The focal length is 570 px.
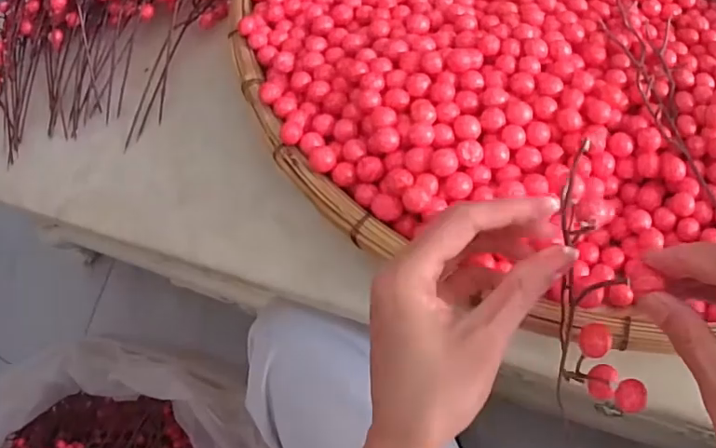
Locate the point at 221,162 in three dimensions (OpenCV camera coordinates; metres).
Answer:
(-0.117, -0.055, 0.481)

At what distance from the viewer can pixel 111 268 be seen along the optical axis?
3.635ft

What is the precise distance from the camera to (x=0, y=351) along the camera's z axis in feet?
3.853

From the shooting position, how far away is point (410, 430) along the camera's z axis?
228mm

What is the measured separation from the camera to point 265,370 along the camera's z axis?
466mm

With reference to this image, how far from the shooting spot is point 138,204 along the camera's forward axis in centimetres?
48.0

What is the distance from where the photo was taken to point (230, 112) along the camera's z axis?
500mm

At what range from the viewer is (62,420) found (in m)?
0.785

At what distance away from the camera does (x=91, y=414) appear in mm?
781

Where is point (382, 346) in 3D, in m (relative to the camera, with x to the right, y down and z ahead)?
(0.010, 0.052, 0.239)

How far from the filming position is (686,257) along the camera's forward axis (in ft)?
0.659

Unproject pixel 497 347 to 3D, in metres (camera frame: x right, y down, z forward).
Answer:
(0.058, 0.051, 0.231)
